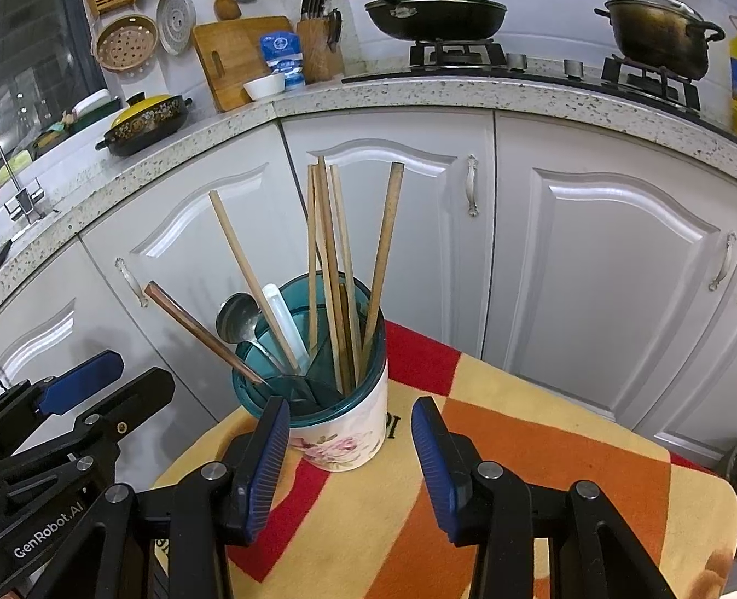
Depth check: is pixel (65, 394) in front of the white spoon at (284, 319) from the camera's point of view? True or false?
True
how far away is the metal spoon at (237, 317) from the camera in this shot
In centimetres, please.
24 cm
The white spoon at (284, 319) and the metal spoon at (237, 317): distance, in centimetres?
4 cm
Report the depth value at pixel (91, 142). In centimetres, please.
66 cm
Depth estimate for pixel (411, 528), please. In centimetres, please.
23 cm
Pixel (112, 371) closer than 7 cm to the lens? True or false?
False
